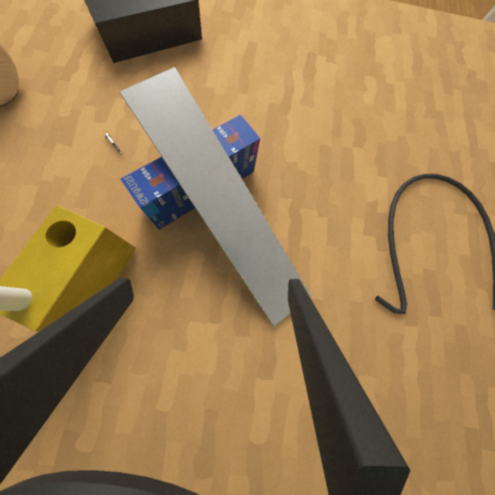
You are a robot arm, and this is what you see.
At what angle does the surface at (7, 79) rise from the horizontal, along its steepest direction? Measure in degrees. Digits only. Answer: 90
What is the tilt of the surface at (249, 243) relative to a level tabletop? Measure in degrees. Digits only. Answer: 21
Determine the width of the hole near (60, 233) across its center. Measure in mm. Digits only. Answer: 23
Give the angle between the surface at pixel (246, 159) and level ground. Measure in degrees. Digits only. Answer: 90
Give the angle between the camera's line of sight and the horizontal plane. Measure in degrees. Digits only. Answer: 74
